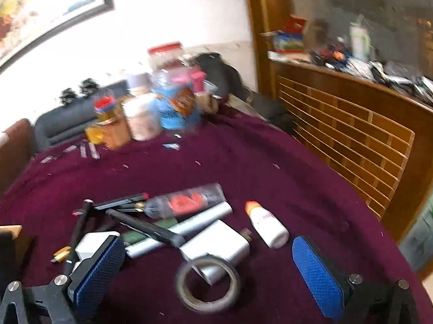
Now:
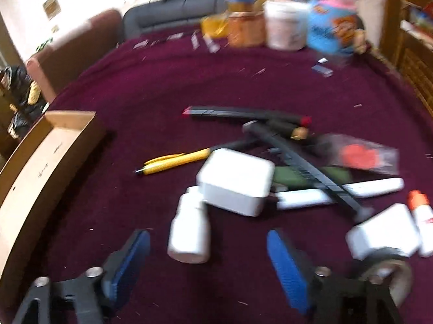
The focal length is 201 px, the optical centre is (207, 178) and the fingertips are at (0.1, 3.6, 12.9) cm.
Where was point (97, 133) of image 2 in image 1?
[25, 240]
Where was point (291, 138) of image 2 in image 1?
[137, 211]
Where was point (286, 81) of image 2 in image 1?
[142, 169]
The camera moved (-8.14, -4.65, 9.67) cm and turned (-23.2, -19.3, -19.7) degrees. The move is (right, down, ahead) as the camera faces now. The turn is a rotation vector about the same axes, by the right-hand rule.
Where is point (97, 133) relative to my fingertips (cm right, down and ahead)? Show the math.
Same point in image 1: (25, 240)
Lens distortion: too large to triangulate
Estimated depth ≈ 24.3 cm
Right of the camera ≈ -15.2 cm
Down from the camera ≈ -6.2 cm
From the fingertips = (right, down, depth) - fingertips = (-15.2, -6.2, 24.3) - (0.1, 3.6, 12.9) = (-15.3, -9.8, 11.4) cm
Between the fingers? no
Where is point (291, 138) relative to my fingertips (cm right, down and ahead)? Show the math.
Same point in image 1: (137, 211)
Lens distortion: too large to triangulate
Estimated depth ≈ 18.0 cm
Right of the camera ≈ 8.1 cm
Down from the camera ≈ -3.9 cm
From the fingertips = (right, down, depth) - fingertips = (8.1, -3.9, 18.0) - (0.1, 3.6, 12.9) = (8.0, -7.5, 5.1) cm
Between the fingers? no
